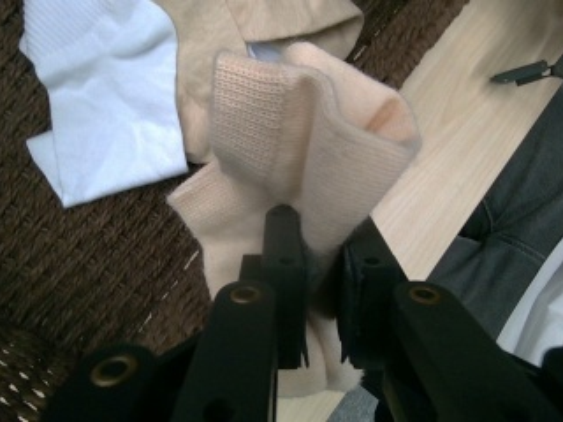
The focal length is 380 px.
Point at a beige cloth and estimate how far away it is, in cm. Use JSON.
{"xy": [217, 23], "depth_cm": 25.0}
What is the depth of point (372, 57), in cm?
24.2
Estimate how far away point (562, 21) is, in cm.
34.5
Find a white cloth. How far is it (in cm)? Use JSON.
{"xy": [97, 44], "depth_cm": 23.5}
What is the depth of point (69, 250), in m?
0.252
